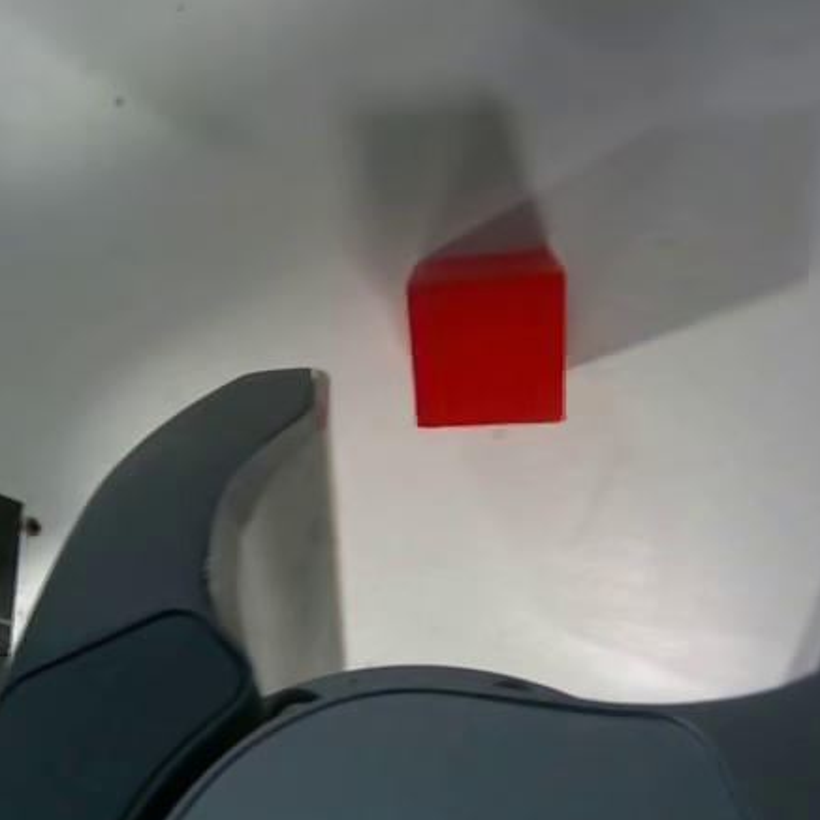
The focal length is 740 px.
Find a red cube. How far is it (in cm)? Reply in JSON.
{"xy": [488, 313], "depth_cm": 18.8}
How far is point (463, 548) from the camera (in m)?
0.262
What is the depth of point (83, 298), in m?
0.251
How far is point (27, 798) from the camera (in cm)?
6.0
